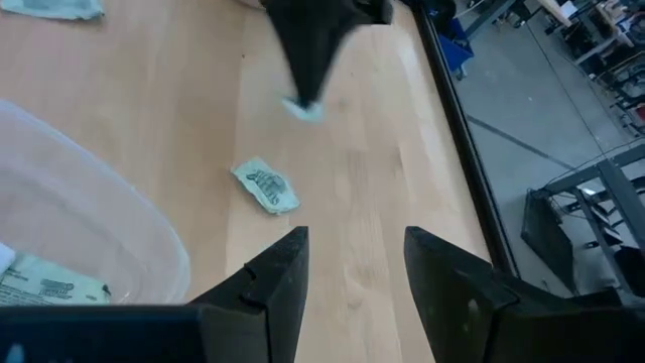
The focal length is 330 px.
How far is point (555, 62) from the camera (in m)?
4.366
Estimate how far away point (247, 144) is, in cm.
26.2
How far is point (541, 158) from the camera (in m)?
3.038
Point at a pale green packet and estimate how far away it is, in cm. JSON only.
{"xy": [267, 185], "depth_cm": 24.9}
